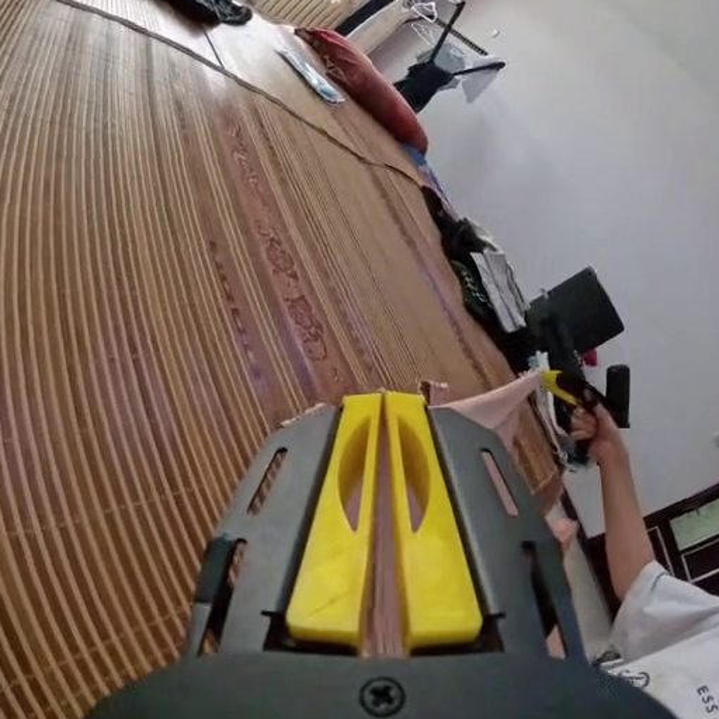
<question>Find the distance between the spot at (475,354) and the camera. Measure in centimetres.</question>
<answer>106 cm.</answer>
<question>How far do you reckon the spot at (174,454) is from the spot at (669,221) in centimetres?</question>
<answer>403 cm.</answer>
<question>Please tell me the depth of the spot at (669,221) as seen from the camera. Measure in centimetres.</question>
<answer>276 cm.</answer>
